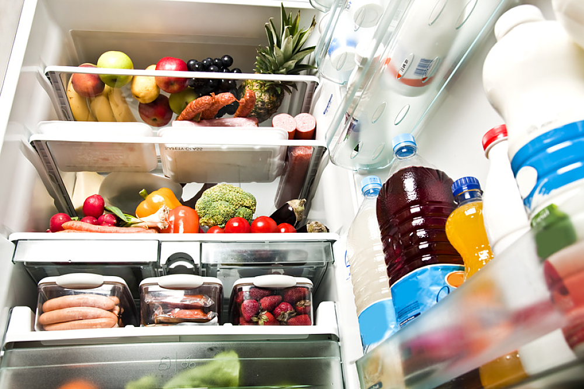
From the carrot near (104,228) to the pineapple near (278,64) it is fifty-six centimetres.
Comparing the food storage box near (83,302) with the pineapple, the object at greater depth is the pineapple.
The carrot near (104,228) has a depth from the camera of one hundred twenty centimetres.
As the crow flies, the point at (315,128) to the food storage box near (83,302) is sixty-four centimetres.
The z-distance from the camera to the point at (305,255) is one hundred eighteen centimetres.
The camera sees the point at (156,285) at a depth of one hundred nine centimetres.
